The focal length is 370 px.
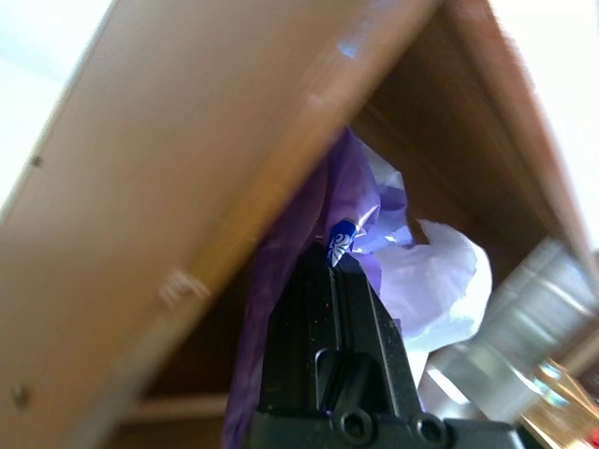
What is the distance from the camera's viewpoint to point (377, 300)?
82 millimetres

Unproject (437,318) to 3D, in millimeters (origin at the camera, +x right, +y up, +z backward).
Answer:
(45, -31, -121)

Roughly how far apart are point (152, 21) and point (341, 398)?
0.383 ft

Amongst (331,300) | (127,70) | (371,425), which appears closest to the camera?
(371,425)

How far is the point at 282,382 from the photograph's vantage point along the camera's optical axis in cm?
6.6

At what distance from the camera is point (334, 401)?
6.9cm

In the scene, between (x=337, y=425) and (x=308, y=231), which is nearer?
(x=337, y=425)

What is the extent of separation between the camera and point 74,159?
0.388 feet

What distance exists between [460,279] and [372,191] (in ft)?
0.164

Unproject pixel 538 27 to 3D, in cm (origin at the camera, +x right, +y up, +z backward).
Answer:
(8.9, 7.4, -13.6)

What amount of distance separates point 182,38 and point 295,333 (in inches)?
3.42

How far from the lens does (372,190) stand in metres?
0.101

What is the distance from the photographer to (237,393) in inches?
3.43

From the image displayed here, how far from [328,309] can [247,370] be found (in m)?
0.027

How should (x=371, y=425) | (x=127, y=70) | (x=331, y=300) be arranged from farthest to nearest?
(x=127, y=70) → (x=331, y=300) → (x=371, y=425)

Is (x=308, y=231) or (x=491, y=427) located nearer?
(x=491, y=427)

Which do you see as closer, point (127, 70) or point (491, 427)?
point (491, 427)

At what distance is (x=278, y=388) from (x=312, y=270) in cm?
3.0

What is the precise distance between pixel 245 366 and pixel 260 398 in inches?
1.08

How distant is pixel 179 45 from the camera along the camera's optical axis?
10.4cm

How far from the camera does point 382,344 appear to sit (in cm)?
7.1

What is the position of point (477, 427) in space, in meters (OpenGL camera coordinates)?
(0.030, -0.034, -0.062)

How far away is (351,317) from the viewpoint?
0.077 m
